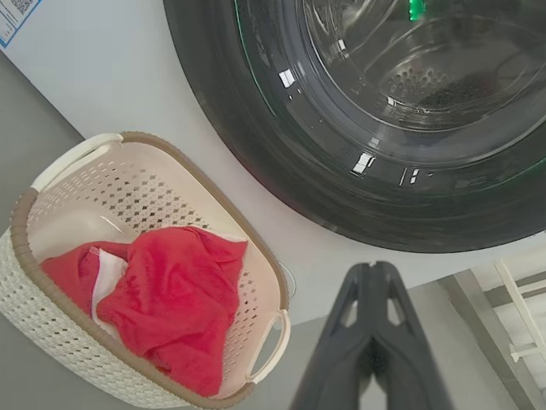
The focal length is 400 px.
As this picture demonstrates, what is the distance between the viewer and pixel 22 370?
431mm

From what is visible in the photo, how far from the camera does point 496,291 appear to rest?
4.945 feet

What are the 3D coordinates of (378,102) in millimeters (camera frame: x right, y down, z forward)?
(128, -126, 478)

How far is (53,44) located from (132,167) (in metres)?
0.159

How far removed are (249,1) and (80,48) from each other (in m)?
0.209

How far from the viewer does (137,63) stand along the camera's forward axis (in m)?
0.502

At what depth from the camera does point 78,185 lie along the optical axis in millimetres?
509

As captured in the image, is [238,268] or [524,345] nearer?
[238,268]

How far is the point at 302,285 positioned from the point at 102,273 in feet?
0.885

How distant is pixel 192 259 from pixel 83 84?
24.1 cm

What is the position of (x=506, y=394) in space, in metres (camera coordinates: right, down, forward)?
(1.026, 0.853, 1.514)

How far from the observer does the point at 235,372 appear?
50.1 cm

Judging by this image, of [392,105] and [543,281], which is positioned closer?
[392,105]

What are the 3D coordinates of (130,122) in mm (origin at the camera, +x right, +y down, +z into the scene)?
(-172, -101, 552)

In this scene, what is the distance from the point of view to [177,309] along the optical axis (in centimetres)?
46.5

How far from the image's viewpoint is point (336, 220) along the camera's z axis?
492mm

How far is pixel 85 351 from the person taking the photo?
421mm

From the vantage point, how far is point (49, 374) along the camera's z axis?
1.463 ft

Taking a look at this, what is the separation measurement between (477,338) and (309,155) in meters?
1.383

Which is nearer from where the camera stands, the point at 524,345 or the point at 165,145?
the point at 165,145

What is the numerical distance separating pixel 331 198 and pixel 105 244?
27.4 cm
